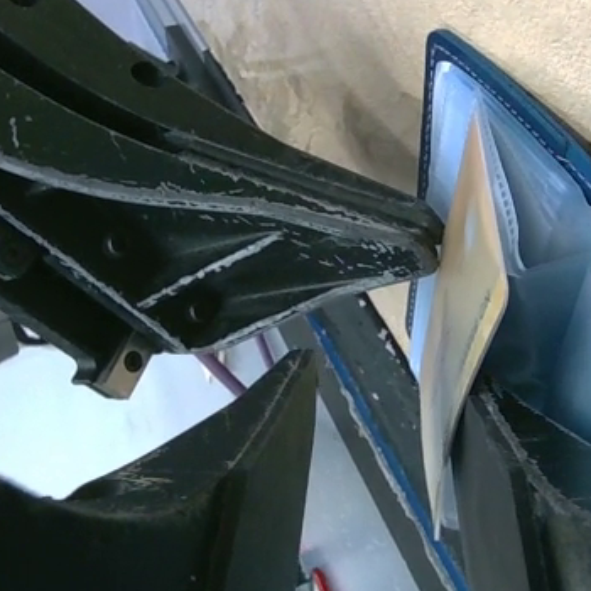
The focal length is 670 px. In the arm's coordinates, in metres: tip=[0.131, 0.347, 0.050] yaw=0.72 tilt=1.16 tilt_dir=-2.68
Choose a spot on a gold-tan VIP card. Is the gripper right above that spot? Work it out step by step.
Gold-tan VIP card: at (473, 281)
Going straight down, the gripper lands at: (430, 347)
Offset right in the image ≈ 0.014 m
Offset up in the image ≈ 0.028 m
Image right, in the arm's axes = (cos(yaw), sin(yaw)) = (cos(0.72), sin(0.72)) = (0.752, 0.659)
Image up, in the arm's axes = (-sin(yaw), cos(yaw)) = (-0.659, 0.752)
Move = offset right * image right + offset up * image up = 0.014 * (0.752, 0.659) + 0.028 * (-0.659, 0.752) = (-0.008, 0.030) m
New position = tip + move = (0.131, 0.347) + (-0.008, 0.030) = (0.123, 0.377) m
Distance to move = sqrt((-0.008)^2 + 0.030^2) = 0.031 m
Lined up (within 0.02 m)? 0.031 >= 0.02, so no
